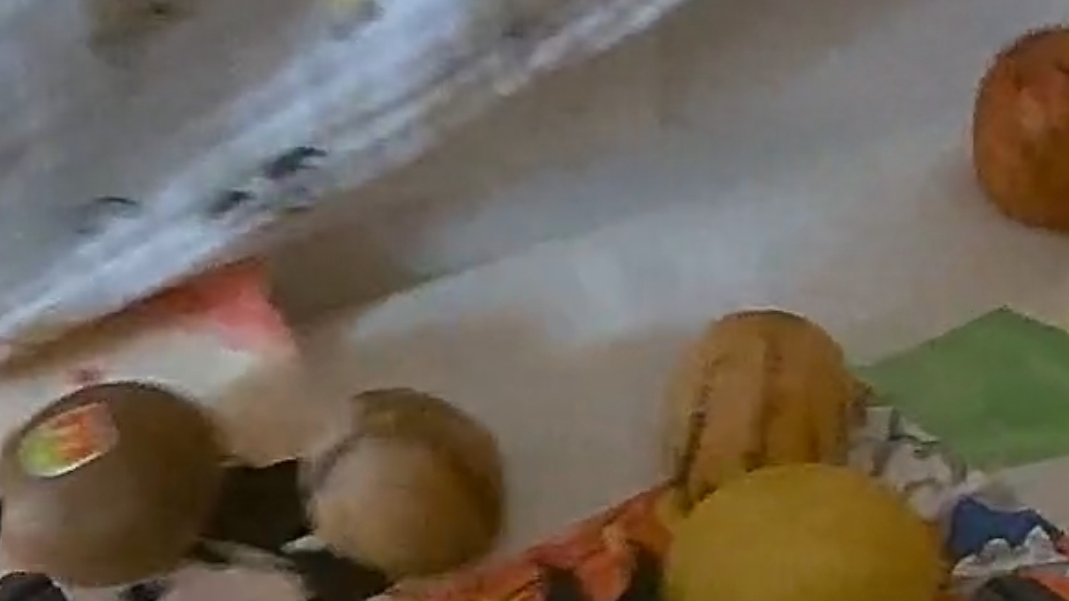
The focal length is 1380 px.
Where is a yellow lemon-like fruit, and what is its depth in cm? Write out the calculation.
Location: (803, 578)
Edge pixels: (665, 586), (941, 586)
Apparent size = 941 - 665 = 276 px
True size: about 6.2 cm
Depth = focal length * true size / apparent size = 1380 * 6.2 / 276 = 31.0 cm
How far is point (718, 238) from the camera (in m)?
0.446
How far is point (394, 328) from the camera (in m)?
0.422
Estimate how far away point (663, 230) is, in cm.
44.9
